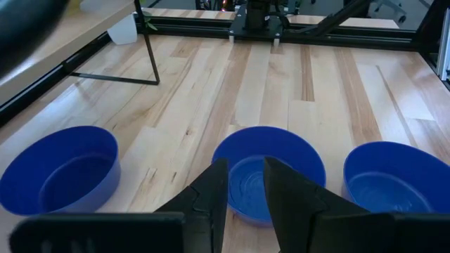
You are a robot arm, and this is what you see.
How far forward along the approach axis does the blue bowl at (247, 184) sit relative to the gripper's fingertips, in metres? No need to be exact. Reply in plain English.
Projected onto the approach axis, the distance from the fingertips to the blue bowl at (247, 184) comes to 0.14 meters.

Could you tell me the side and height adjustment to line the gripper up with the blue bowl at (247, 184), in metres? No need to be exact. Reply in plain English.
The sideways and vertical offset from the gripper's axis to the blue bowl at (247, 184) is 0.02 meters to the right and 0.11 meters down.

